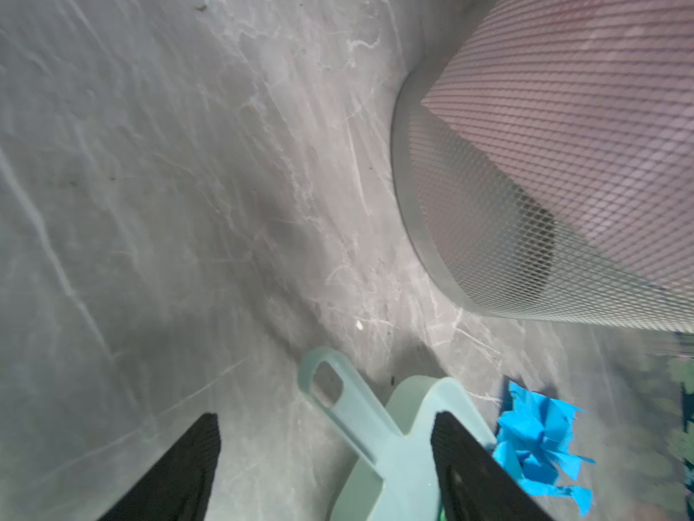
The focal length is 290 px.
| the point at <32, 247> camera distance | 9.5 centimeters |
| the point at <95, 120> depth (from camera) | 11.0 centimeters |
| the point at <443, 102> to the point at <16, 481> dist | 24.9 centimeters |
| the point at <229, 275> depth from viewpoint | 13.3 centimeters |
| camera range to the point at <443, 102> | 18.5 centimeters |
